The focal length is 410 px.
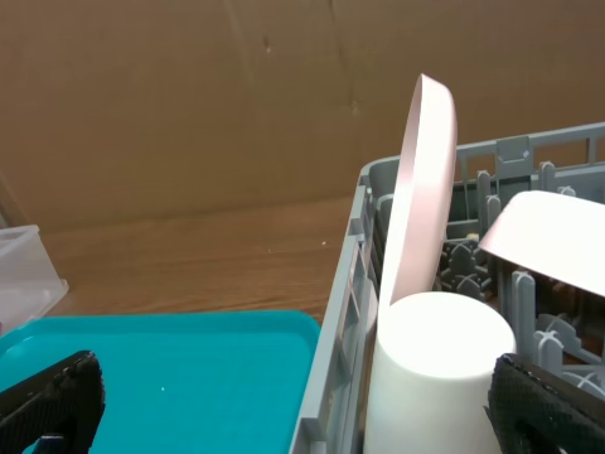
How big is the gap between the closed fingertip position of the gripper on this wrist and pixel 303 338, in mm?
289

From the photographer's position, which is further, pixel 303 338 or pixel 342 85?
pixel 342 85

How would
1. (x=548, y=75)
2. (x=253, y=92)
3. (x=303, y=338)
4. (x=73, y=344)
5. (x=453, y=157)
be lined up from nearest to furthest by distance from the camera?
(x=453, y=157)
(x=303, y=338)
(x=73, y=344)
(x=548, y=75)
(x=253, y=92)

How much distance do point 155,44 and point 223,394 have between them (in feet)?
1.739

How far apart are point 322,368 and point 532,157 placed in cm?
33.1

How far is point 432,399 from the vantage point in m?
0.159

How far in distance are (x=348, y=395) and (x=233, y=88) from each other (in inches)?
20.23

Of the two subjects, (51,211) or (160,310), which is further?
(51,211)

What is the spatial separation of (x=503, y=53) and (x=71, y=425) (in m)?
0.571

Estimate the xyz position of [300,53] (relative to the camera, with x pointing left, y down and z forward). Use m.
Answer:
(0.003, -0.242, 0.567)

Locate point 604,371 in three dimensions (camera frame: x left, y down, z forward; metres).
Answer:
(-0.190, 0.091, 0.259)

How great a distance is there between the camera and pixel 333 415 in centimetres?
19.9

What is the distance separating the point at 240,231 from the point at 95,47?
0.384 metres

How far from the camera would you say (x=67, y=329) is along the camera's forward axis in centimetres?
48.2

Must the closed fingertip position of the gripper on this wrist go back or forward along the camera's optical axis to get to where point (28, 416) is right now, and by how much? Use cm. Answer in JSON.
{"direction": "back", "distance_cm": 2.6}

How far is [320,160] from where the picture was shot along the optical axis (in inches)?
25.01

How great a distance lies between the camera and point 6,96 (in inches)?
29.64

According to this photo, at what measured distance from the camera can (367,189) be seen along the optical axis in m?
0.426

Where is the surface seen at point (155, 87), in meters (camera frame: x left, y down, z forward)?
(0.238, -0.226, 0.655)

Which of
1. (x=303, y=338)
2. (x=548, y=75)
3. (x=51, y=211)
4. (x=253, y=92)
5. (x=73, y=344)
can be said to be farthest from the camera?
(x=51, y=211)

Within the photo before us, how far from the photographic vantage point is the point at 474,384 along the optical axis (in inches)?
6.13

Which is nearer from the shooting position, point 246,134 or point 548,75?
point 548,75

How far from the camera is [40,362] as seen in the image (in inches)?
17.39

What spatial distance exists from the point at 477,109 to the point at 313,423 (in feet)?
1.598

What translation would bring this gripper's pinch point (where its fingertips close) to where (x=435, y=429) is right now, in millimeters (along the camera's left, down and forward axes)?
(-54, 45, 66)

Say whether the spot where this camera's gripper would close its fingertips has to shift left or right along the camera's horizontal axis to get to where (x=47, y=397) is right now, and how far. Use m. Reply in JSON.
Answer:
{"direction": "left", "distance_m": 0.045}

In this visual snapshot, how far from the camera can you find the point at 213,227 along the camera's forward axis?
0.672 m
